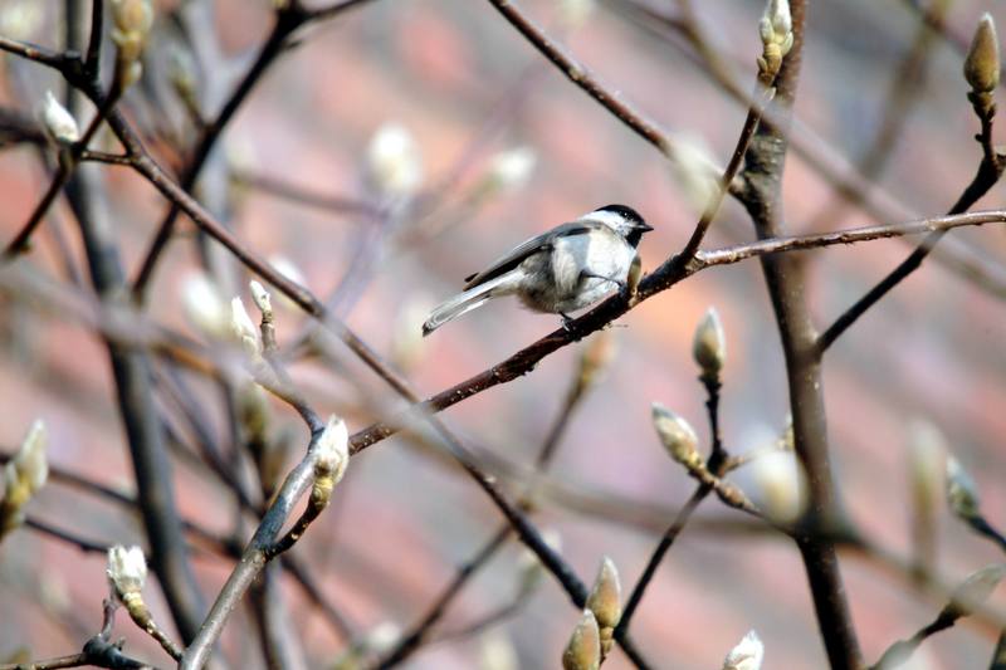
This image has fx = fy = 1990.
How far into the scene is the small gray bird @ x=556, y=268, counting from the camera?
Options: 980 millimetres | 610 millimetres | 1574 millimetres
980 millimetres
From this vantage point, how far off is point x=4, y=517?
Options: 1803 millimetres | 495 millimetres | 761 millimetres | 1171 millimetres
761 millimetres
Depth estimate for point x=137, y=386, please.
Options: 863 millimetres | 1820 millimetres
863 millimetres
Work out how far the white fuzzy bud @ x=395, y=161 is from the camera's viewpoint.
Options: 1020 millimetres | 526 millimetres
1020 millimetres
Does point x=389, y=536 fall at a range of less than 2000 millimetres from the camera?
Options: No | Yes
Yes
